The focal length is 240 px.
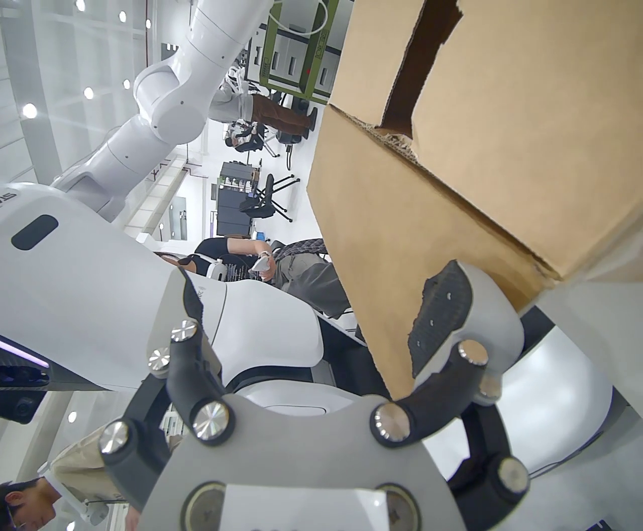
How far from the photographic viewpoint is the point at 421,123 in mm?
139

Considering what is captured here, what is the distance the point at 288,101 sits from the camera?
2821 millimetres

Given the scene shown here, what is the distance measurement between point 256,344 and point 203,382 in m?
0.32

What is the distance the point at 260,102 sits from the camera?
2.40 m

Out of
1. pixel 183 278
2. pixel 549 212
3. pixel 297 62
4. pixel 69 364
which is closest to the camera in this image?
pixel 549 212

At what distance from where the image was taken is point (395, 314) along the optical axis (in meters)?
0.16

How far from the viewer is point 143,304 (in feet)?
1.06

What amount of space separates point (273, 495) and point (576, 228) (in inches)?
4.34

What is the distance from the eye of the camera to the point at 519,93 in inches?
3.37

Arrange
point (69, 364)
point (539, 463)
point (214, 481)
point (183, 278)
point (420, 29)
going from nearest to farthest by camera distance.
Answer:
1. point (214, 481)
2. point (183, 278)
3. point (420, 29)
4. point (69, 364)
5. point (539, 463)

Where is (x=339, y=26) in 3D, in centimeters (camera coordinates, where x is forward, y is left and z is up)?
(143.9, -14.4, 147.2)

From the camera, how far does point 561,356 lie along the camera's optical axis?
36.6 cm

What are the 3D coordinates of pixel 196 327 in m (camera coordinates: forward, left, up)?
(0.083, 0.043, -0.025)

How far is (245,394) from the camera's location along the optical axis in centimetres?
36.8

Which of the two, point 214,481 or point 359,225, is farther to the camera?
point 359,225

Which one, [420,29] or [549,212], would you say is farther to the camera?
[420,29]

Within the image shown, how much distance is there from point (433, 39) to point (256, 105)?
2.71m

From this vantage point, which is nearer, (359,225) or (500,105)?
(500,105)

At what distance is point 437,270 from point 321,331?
21.44 inches

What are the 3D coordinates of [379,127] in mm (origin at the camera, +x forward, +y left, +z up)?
(205, -54, 112)

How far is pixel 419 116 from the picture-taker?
13.9 centimetres

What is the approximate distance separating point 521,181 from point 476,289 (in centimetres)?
4.8

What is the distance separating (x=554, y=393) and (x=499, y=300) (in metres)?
0.50
